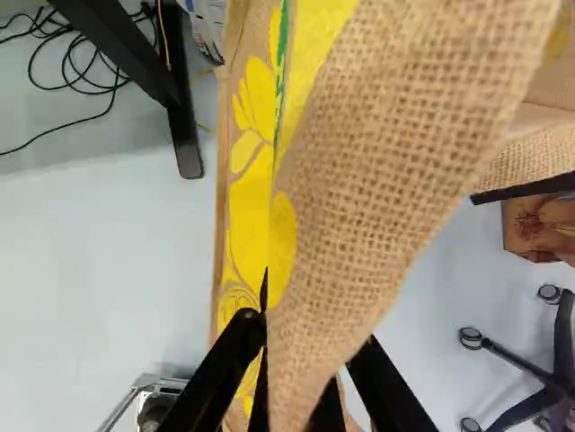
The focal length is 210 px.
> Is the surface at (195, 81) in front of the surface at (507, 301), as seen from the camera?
Yes.
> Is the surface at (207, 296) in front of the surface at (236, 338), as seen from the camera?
No.
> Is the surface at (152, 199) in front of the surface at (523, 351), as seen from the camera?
Yes.
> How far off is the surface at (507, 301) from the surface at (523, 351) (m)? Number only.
0.234
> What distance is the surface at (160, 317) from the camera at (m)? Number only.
0.704
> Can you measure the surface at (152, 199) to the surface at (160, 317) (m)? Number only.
0.386
